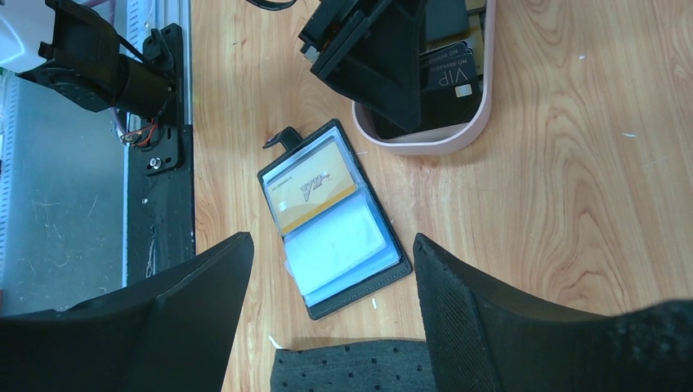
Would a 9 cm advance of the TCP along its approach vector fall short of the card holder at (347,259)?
No
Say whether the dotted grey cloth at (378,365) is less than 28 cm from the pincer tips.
Yes
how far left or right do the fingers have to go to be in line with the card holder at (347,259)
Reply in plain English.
Taken left-right from the claw, the card holder at (347,259) is located 0.9 cm to the right.
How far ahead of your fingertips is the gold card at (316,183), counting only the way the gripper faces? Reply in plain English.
Measured along the approach axis, the fingertips are short of the gold card at (316,183) by 13.6 cm.
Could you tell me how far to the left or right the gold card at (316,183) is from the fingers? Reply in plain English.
I need to move sideways to line up with the gold card at (316,183), and the move is 1.9 cm to the left.
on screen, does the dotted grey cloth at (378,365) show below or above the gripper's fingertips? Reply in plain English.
The dotted grey cloth at (378,365) appears below the gripper's fingertips in the image.
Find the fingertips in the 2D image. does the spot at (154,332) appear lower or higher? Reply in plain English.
In the 2D image, the spot at (154,332) appears lower than the fingertips.
